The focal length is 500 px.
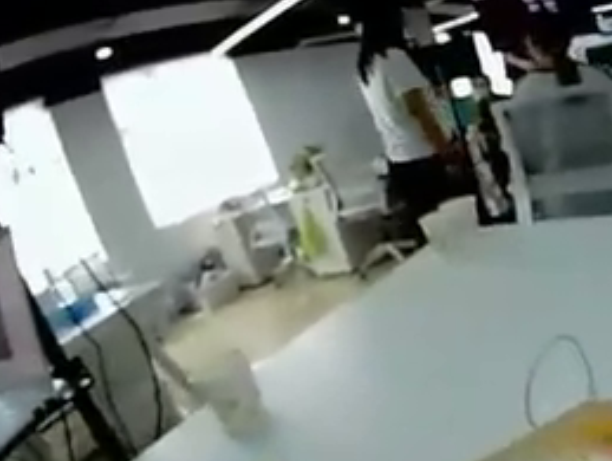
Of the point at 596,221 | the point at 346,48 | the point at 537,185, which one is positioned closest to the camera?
the point at 596,221

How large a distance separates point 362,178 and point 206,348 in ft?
5.697

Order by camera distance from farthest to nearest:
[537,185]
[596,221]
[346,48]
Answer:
[346,48], [537,185], [596,221]

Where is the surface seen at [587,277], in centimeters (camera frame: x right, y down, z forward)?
(37.3, 4.8, 59.4)

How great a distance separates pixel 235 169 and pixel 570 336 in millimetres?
5050

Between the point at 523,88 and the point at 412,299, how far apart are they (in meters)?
1.242

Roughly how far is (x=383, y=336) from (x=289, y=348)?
16.0 cm

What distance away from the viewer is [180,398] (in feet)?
7.308

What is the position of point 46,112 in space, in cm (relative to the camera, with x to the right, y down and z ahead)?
(-248.6, -126.5, 430.8)

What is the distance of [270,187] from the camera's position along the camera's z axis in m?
5.111

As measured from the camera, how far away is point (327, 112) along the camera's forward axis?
594.8 cm

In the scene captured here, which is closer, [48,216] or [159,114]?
[48,216]

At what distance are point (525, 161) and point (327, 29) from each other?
4760mm

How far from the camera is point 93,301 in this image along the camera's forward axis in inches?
93.22

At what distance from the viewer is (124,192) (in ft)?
15.300

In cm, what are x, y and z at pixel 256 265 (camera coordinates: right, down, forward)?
(-45.3, 31.6, 457.6)

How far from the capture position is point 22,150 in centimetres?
412.8

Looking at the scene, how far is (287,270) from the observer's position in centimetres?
462.9

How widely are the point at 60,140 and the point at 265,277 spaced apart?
7.953ft

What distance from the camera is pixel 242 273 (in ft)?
15.347

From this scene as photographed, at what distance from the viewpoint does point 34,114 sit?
4235mm

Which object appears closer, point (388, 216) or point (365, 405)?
point (365, 405)

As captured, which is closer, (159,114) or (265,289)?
(265,289)
